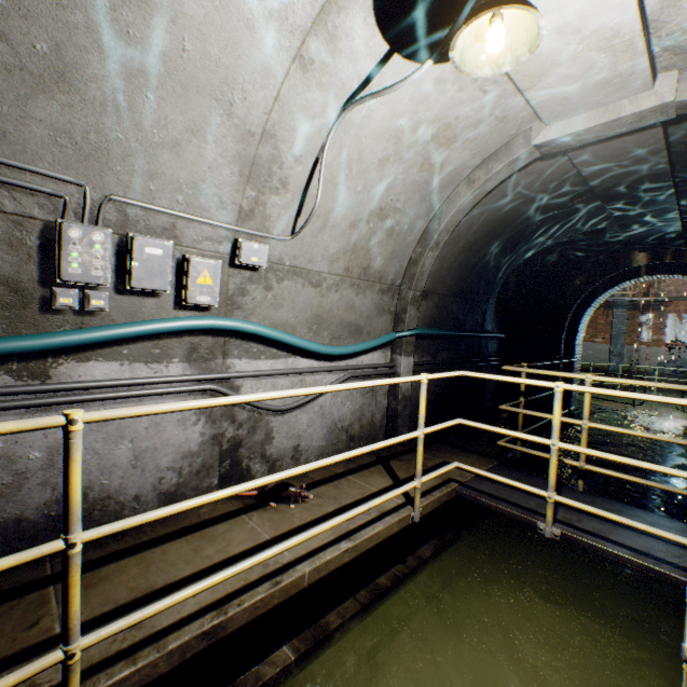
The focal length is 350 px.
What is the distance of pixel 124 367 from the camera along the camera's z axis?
269 cm

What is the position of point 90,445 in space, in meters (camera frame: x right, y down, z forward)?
(-1.90, 0.77, 2.58)

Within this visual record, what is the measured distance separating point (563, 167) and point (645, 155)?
0.81m

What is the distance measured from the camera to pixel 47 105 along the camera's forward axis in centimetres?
202

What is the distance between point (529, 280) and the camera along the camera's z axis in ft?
29.3

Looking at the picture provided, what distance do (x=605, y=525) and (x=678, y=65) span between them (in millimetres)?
3853

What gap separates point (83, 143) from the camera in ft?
7.22

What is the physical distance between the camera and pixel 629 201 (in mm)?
5259

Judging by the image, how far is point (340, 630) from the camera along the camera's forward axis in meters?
2.74

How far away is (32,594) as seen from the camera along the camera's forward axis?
2.01m

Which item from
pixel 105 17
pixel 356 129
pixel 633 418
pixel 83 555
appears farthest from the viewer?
pixel 633 418

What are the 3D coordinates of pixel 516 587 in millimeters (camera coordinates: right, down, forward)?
(1801, 2548, 3607)

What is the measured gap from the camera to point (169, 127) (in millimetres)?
2400

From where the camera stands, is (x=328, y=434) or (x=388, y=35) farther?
(x=328, y=434)

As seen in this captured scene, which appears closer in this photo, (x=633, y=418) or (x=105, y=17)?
(x=105, y=17)

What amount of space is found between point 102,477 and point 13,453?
23.0 inches

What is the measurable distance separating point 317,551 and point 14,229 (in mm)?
2925

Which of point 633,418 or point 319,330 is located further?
point 633,418

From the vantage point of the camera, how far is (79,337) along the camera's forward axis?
2.34 meters

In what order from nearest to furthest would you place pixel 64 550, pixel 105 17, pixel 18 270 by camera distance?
pixel 64 550 → pixel 105 17 → pixel 18 270

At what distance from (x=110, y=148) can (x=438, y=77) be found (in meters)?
2.58

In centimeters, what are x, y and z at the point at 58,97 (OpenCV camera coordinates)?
(-167, -144, 202)

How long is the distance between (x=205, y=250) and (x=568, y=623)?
4.69 meters
